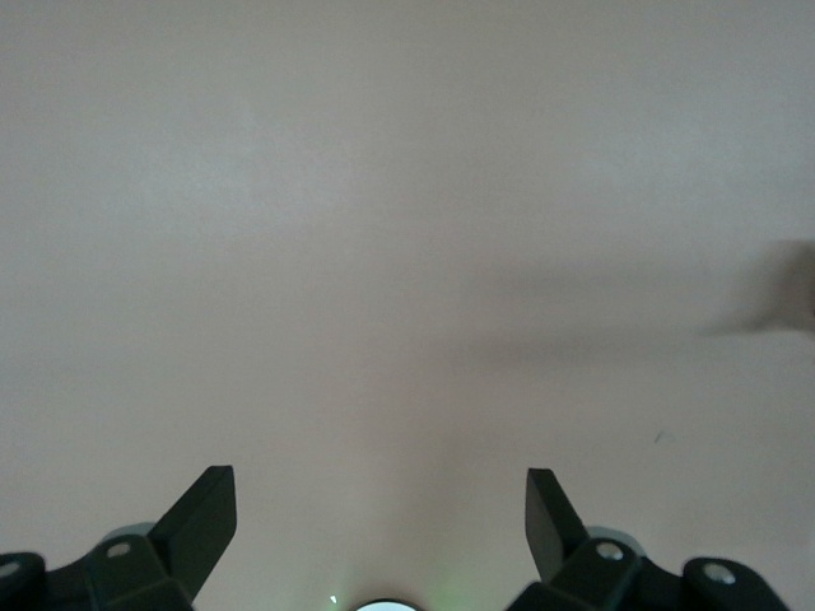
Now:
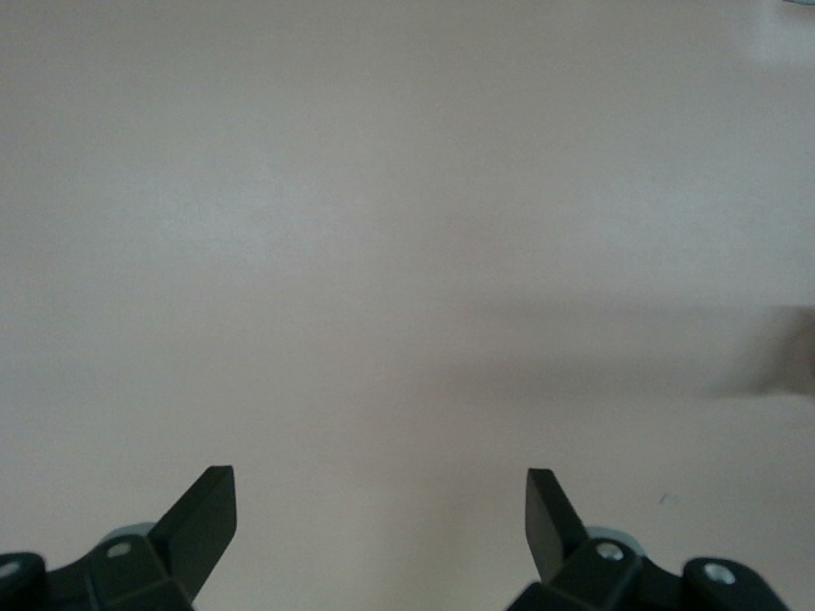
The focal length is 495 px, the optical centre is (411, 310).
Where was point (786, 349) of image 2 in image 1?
[785, 284]
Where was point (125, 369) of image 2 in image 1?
[120, 323]
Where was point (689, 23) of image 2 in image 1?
out of view
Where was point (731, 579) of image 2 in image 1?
on the gripper
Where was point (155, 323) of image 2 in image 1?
[147, 277]
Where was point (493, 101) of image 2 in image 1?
[480, 33]
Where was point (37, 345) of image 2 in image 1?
[32, 302]
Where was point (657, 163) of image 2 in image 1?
[652, 94]
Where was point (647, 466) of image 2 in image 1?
[643, 406]
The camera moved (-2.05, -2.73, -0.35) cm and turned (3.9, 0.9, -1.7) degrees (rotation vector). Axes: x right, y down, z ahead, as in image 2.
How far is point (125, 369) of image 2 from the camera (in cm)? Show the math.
In image 1: (120, 323)
Lens distortion: small
Without the rotation = (120, 323) rotated by (-3.9, -0.9, 1.7) degrees = (108, 348)
Shift in y = 348 − 369 = -21 px
Pixels from centre = 348 − 310 = 38 px
Depth = (focal length × move down − pixels from centre × move ahead) ÷ shift = (495 × (-2.73) − 38 × (-0.35)) ÷ (-21) = (-1351.35 − (-13.3)) ÷ (-21) = -1338.05 ÷ (-21) = 63.7 cm
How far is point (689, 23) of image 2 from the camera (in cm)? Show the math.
In image 1: out of view, so can't triangulate
Depth by eye ≈ 60.3 cm
